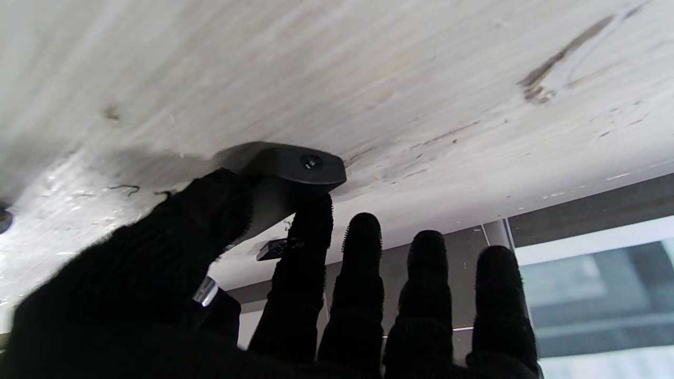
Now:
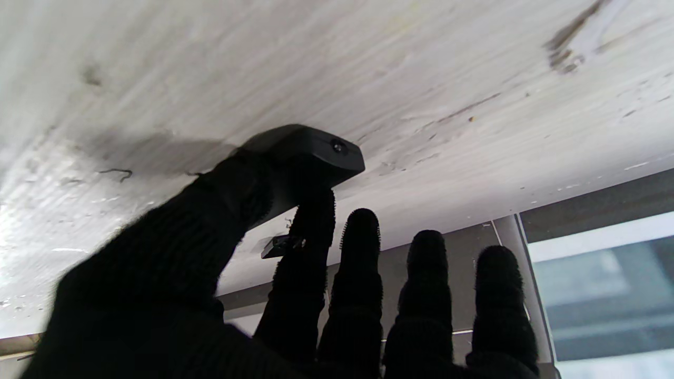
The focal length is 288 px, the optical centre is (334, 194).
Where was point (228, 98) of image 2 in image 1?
[232, 128]
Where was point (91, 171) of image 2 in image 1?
[101, 187]
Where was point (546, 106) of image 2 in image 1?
[524, 130]
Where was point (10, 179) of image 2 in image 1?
[26, 194]
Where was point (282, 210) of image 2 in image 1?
[279, 219]
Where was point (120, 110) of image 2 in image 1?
[134, 139]
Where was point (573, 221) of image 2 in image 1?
[558, 226]
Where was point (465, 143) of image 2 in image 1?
[450, 160]
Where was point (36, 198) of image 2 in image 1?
[48, 209]
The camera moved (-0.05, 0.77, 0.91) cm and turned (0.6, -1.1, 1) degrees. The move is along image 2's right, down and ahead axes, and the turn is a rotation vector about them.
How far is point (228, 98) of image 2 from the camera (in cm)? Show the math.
Same point in image 1: (232, 128)
Lens distortion: small
With the camera's turn undone = (232, 128) rotated by (-0.6, 1.1, -1) degrees = (237, 133)
Shift in y = 133 − 98 = 35 px
Pixels from centre = 133 − 194 = -61 px
Depth = (focal length × move down − pixels from centre × move ahead) / shift = (288 × 0.77 − (-61) × 0.91) / 35 = (221.76 − (-55.51)) / 35 = 277.27 / 35 = 7.9 cm
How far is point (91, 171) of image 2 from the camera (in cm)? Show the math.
Same point in image 1: (101, 187)
Lens distortion: small
With the camera's turn undone = (101, 187) rotated by (-0.6, 1.1, -1) degrees = (110, 194)
Shift in y = 194 − 171 = 23 px
Pixels from centre = 194 − 194 = 0 px
Depth = (focal length × move down − pixels from centre × move ahead) / shift = (288 × 0.77 − 0 × 0.91) / 23 = (221.76 − 0) / 23 = 221.76 / 23 = 9.6 cm
